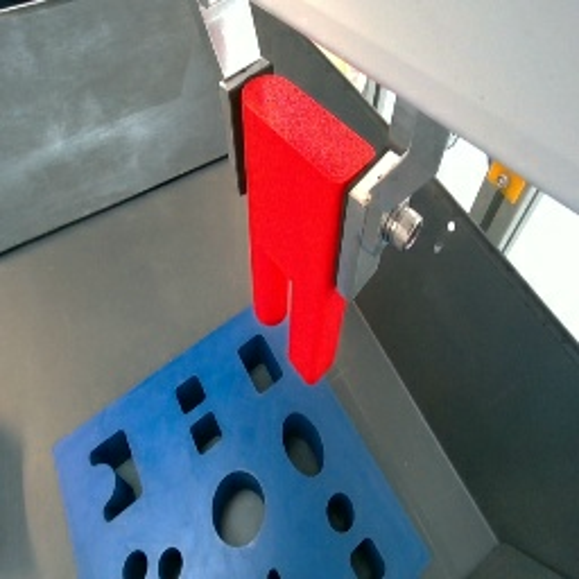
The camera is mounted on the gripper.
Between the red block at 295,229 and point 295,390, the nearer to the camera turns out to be the red block at 295,229.
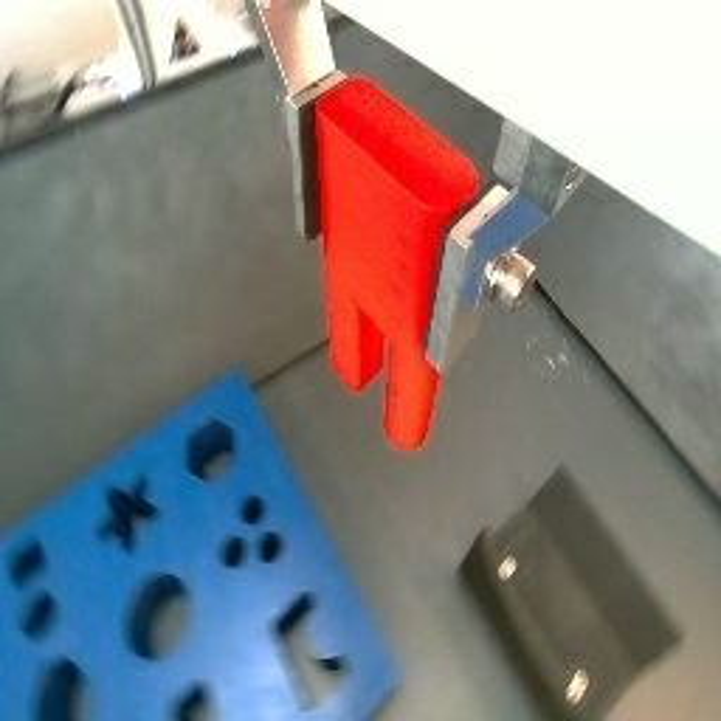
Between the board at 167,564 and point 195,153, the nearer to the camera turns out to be the board at 167,564.
